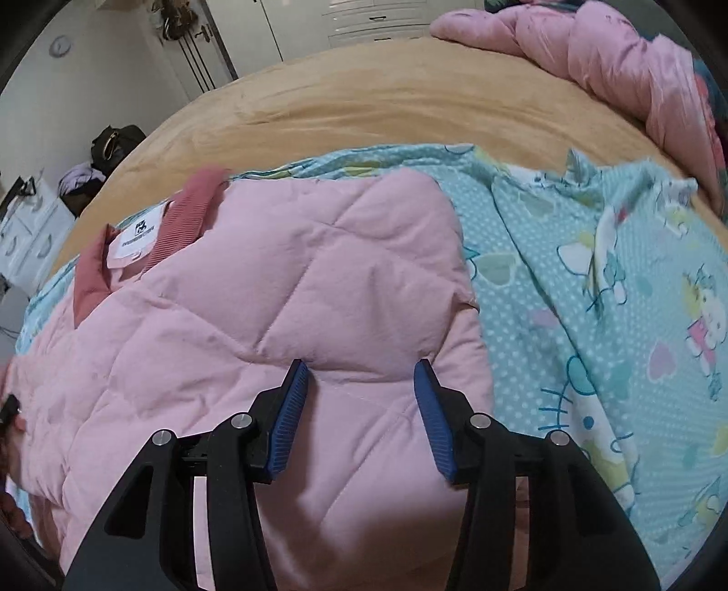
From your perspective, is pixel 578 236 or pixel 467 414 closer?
pixel 467 414

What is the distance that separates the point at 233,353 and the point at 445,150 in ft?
0.75

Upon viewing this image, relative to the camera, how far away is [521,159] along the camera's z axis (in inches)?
8.22

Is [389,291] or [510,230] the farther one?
[510,230]

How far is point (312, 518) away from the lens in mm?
74

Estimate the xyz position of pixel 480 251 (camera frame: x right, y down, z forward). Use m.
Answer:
(0.077, -0.031, 0.168)

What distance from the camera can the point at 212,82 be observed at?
5.988ft

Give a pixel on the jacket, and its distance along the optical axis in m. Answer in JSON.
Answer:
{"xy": [282, 291], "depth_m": 0.117}

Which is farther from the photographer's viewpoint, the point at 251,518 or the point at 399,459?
the point at 399,459

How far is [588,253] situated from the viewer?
0.445 ft

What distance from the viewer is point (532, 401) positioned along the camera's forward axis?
11.6cm

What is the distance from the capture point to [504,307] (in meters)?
0.14

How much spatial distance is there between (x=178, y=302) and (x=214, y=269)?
27 mm

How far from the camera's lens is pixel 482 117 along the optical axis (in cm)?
27.0

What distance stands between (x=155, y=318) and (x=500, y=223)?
0.736 ft

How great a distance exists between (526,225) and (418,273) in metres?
0.11

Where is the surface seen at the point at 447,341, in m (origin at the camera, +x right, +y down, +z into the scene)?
(0.035, 0.017, 0.111)

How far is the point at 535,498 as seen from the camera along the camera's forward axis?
51 mm
